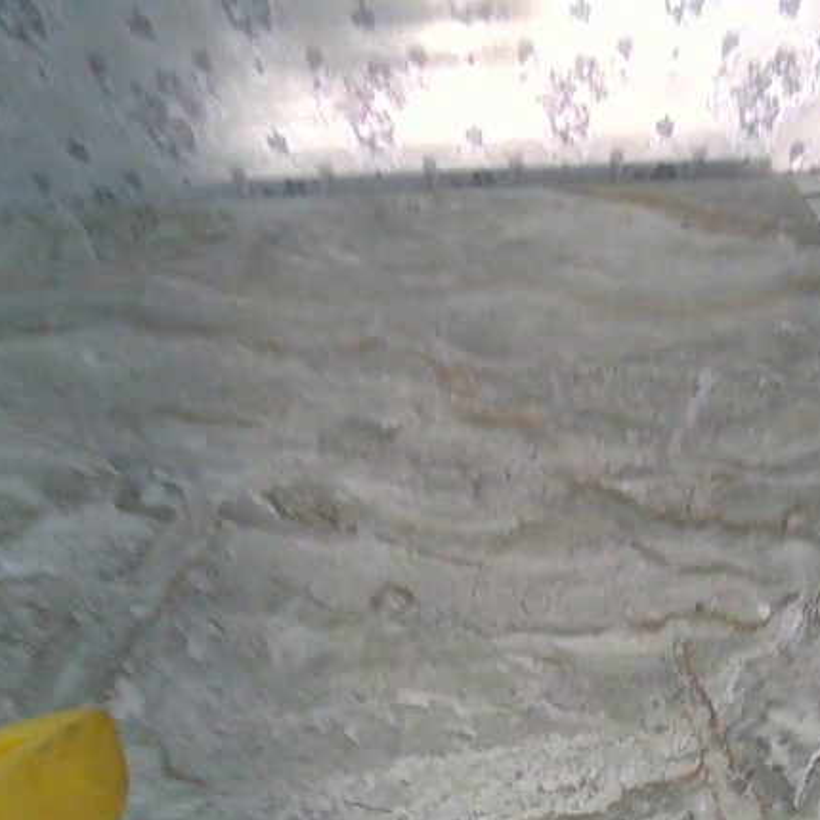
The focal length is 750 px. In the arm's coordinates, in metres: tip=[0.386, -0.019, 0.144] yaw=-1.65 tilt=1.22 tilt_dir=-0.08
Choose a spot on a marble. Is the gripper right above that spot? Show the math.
Marble: pixel (488, 543)
Where the gripper would land: below the picture
Offset right in the picture: about 0.000 m
Offset up in the picture: about 0.125 m
Picture right, in the arm's axes = (cos(yaw), sin(yaw)) = (cos(-1.65), sin(-1.65)) = (-0.079, -0.997)
Picture up, in the arm's axes = (-sin(yaw), cos(yaw)) = (0.997, -0.079)
Move = offset right * picture right + offset up * picture up = 0.000 * (-0.079, -0.997) + 0.125 * (0.997, -0.079) = (0.125, -0.010) m
Goal = tip + move = (0.386, -0.019) + (0.125, -0.010) = (0.511, -0.029) m
Length of the move = sqrt(0.125^2 + (-0.010)^2) = 0.125 m
Lined up (within 0.02 m)? 0.125 >= 0.02, so no
